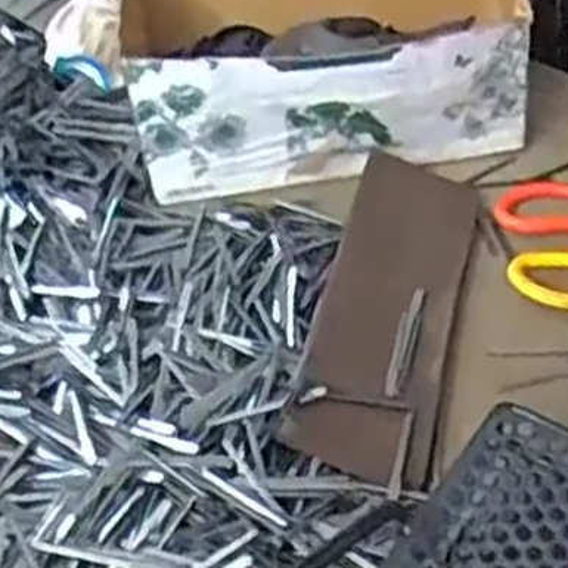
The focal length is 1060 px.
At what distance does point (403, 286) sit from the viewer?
2.198 ft

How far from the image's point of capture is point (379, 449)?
58.8 centimetres

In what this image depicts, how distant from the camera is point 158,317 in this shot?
2.175ft

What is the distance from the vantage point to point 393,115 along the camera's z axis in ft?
2.453

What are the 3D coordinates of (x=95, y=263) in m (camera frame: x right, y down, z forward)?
(-0.127, -0.013, 0.726)

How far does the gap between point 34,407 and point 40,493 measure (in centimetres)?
7.5

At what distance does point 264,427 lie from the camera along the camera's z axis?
0.590 m

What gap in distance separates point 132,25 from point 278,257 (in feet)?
0.791

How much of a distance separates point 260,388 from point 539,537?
19.3cm

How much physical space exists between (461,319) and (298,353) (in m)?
0.107

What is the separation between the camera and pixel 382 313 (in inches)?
25.87

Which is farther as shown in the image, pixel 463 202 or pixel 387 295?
pixel 463 202

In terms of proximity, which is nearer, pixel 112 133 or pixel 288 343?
pixel 288 343

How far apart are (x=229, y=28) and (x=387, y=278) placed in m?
0.319

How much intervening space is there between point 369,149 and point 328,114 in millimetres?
45

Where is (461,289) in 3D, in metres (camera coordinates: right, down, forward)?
(0.115, 0.004, 0.683)

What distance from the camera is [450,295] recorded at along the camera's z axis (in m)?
0.669

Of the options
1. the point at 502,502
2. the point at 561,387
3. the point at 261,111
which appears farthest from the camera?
the point at 261,111

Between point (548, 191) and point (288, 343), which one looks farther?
point (548, 191)

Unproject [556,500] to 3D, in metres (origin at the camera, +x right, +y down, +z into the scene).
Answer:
(0.129, 0.102, 0.490)

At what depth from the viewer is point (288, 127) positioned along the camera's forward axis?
750mm

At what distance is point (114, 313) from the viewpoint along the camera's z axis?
674 millimetres

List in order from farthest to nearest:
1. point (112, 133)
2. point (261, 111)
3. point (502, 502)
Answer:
point (112, 133), point (261, 111), point (502, 502)
